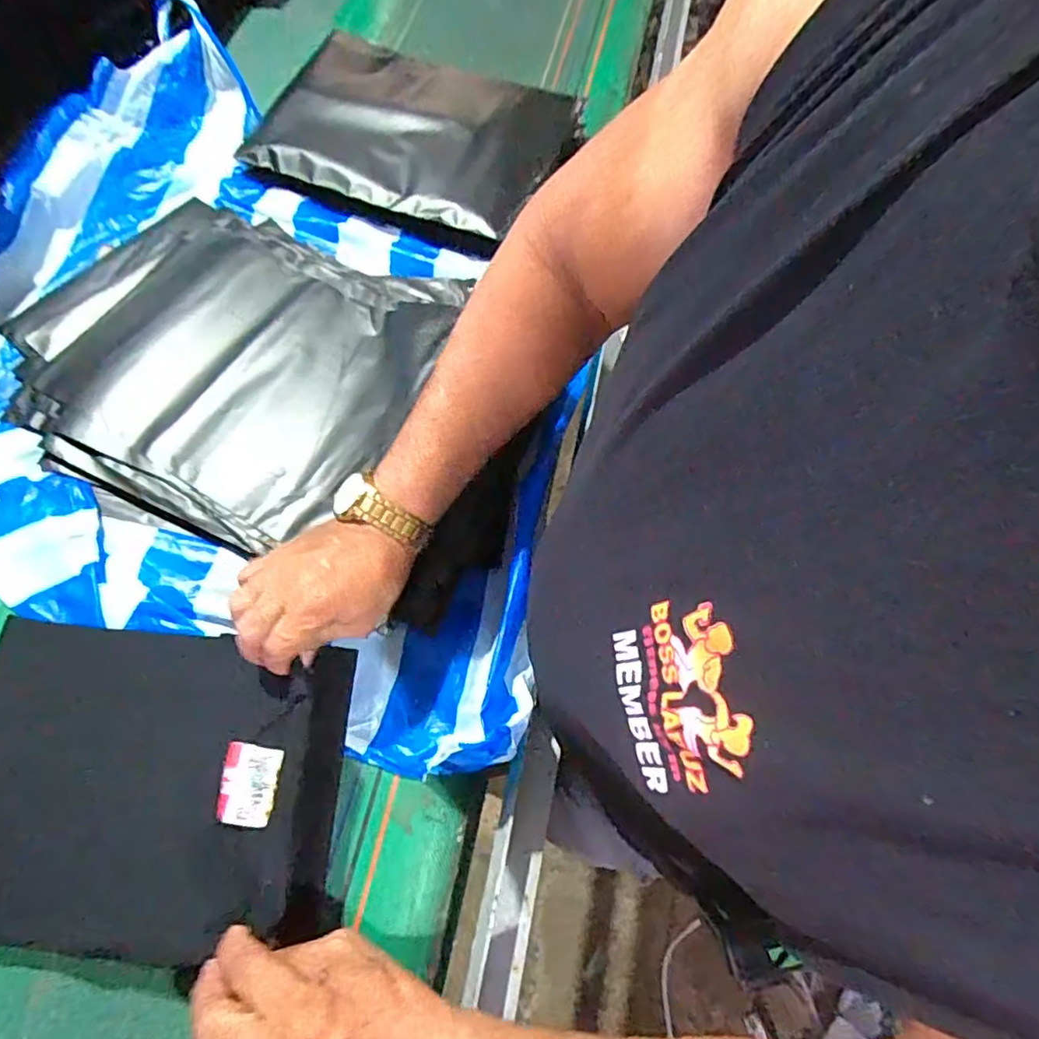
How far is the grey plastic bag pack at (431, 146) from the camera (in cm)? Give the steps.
Edges: (282, 92), (542, 185)
True size ≈ 32.5 cm
Size in pixels = √((542 − 282)² + (185 − 92)²) = 276 px
Focal length ≈ 600 px
Distance = focal length × true size ÷ size in pixels = 600 × 32.5 ÷ 276 = 70.7 cm
